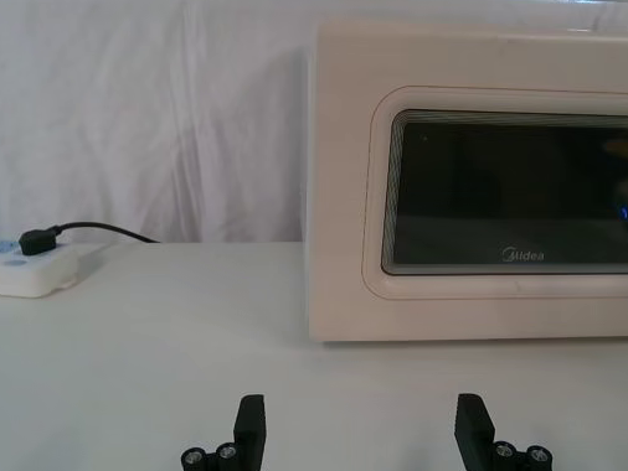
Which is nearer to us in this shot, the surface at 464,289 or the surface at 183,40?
The surface at 464,289
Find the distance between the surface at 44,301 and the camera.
47.8 cm
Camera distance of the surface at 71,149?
63.5 cm
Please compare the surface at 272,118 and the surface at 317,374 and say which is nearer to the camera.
The surface at 317,374
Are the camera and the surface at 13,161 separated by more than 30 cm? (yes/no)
Yes
